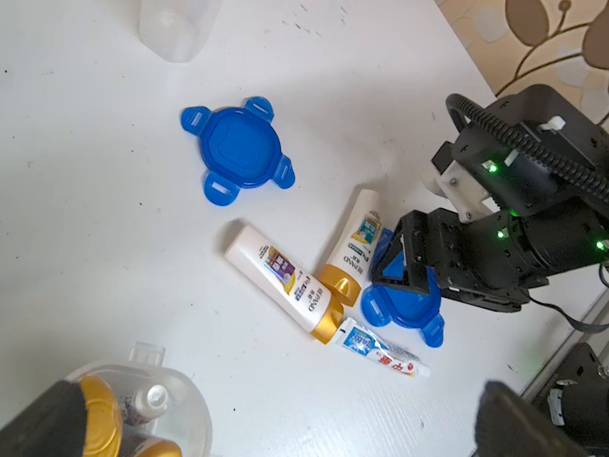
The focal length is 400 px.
fingertip-to-blue lid at (241, 150) distance (centimetres) = 31.9
